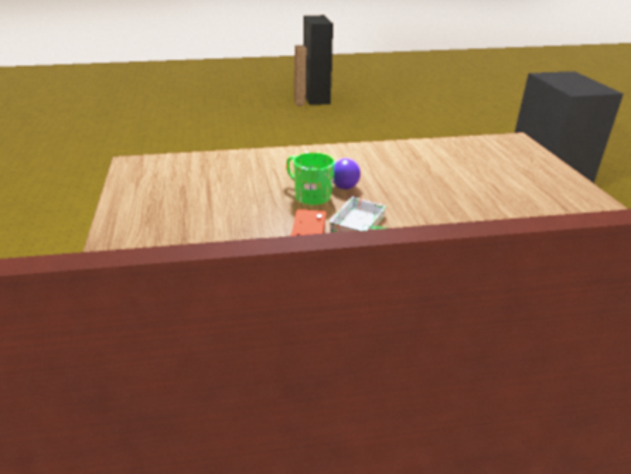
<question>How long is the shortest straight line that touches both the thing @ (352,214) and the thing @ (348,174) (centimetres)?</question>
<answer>Roughly 5 centimeters</answer>
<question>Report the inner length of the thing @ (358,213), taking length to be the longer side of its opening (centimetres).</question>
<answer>Roughly 10 centimeters</answer>
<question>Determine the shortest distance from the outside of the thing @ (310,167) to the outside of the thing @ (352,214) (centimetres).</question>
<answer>Roughly 5 centimeters</answer>
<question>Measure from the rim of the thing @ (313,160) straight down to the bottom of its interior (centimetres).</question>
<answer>Roughly 8 centimeters</answer>
